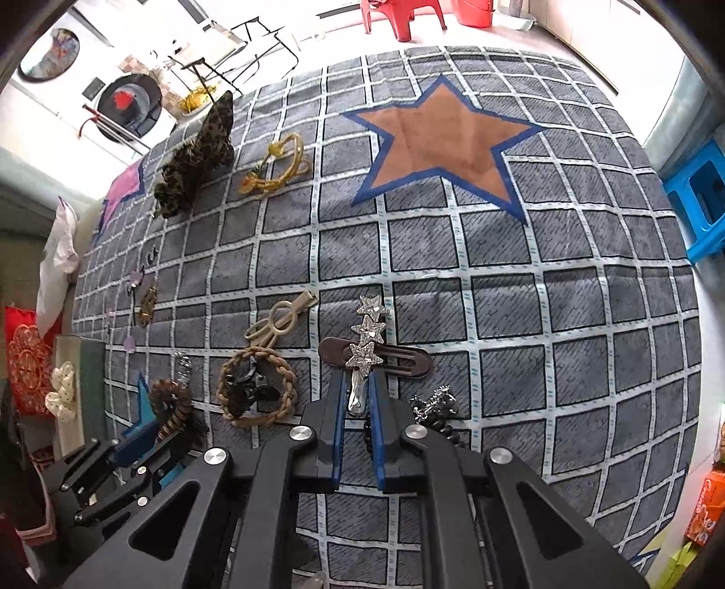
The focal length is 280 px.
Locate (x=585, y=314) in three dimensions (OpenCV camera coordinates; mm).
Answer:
(127, 3, 115)

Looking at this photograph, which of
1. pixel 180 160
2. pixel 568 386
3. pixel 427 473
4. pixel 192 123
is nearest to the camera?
pixel 427 473

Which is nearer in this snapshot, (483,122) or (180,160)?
(483,122)

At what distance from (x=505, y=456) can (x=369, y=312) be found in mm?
101

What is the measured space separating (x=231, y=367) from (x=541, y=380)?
182mm

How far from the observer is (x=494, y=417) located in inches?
4.75

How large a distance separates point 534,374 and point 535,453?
0.043 m

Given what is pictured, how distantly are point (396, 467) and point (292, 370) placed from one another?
0.102 metres

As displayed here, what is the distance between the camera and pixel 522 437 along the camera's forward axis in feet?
0.374

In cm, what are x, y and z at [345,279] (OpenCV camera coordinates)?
(-0.6, -1.7, 15.9)

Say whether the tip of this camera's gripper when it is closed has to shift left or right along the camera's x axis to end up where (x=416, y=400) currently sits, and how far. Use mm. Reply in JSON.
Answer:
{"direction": "right", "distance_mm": 29}

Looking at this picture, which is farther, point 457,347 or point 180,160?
point 180,160

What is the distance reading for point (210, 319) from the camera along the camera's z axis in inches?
7.21

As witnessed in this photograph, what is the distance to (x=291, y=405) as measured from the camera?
0.147m

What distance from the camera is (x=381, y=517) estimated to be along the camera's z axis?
4.88 inches

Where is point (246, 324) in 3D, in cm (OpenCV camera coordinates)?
(-7.1, 1.0, 17.3)

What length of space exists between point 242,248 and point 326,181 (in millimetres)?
76

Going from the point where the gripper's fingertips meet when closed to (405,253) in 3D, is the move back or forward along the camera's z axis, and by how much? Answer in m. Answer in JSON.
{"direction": "forward", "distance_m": 0.023}

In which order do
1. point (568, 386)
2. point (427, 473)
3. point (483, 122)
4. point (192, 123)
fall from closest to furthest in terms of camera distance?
point (427, 473) → point (568, 386) → point (483, 122) → point (192, 123)

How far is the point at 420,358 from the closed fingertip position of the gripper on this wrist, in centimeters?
3.5

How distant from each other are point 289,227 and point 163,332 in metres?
0.142

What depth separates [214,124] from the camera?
0.530ft

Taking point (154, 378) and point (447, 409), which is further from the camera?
point (154, 378)

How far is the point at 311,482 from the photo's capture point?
0.063 m

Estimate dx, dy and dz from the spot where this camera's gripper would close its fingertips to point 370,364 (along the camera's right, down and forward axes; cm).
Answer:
(0.7, -0.9, 1.1)

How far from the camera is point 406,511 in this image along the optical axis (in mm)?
122

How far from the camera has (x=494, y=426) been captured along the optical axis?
0.120 metres
